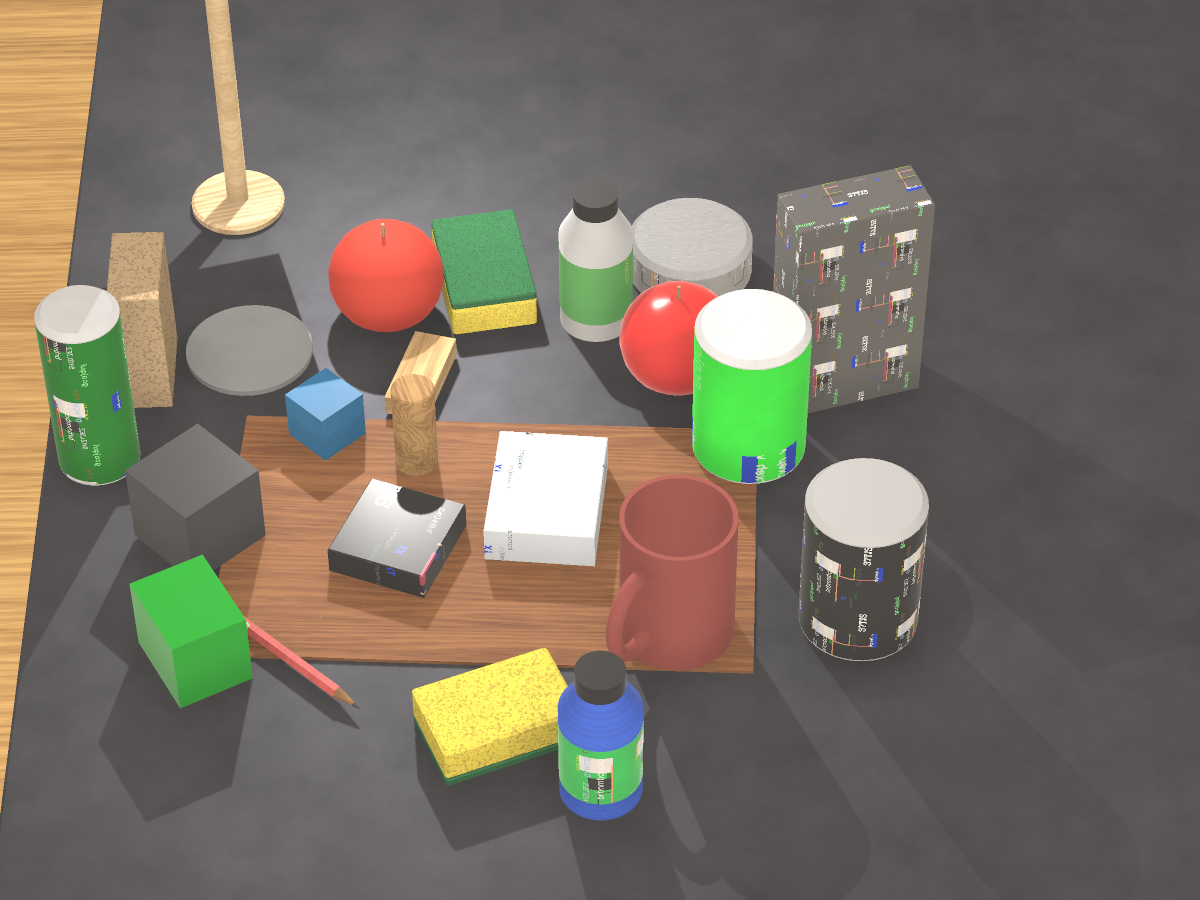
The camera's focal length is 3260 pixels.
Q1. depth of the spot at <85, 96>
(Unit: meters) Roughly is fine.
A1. The depth is 3.4 m.

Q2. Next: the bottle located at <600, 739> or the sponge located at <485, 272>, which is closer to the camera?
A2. Should be the bottle.

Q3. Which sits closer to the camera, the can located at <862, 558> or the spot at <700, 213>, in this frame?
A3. The can located at <862, 558>, by the look of it.

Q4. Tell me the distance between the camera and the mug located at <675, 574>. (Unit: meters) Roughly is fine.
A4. That's 1.9 m.

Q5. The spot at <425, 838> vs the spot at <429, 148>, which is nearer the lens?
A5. The spot at <425, 838>.

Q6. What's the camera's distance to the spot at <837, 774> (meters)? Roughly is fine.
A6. 1.9 m from the camera.

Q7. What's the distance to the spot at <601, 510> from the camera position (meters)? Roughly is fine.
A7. Its depth is about 2.1 m.

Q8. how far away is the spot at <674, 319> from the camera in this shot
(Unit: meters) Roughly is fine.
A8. The depth is 2.1 m.

